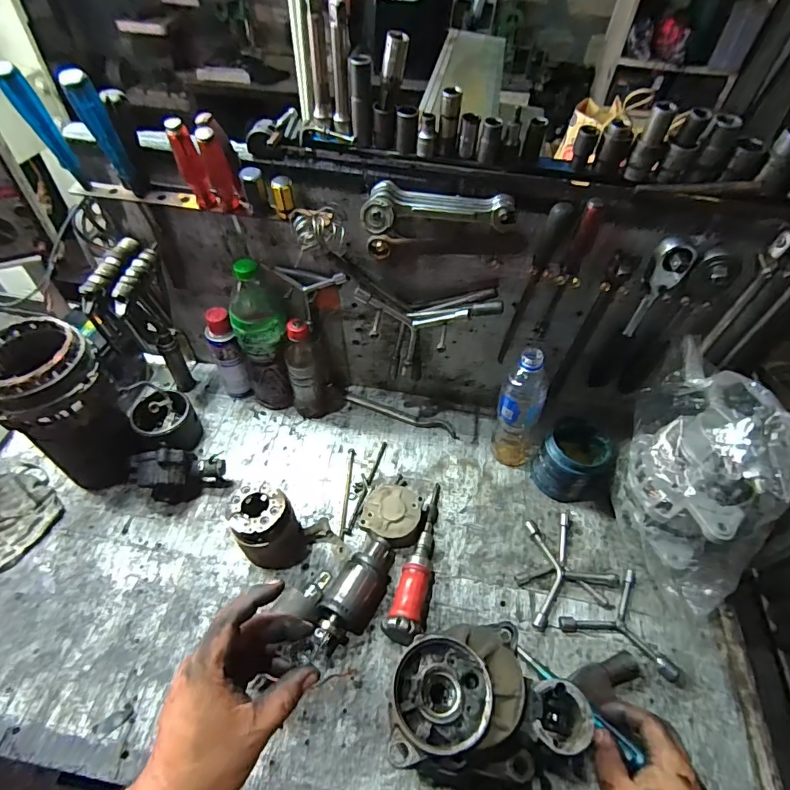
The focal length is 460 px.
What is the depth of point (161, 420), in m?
0.699
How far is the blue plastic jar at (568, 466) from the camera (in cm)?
69.7
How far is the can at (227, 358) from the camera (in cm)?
75.6
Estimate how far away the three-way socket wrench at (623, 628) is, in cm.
58.2
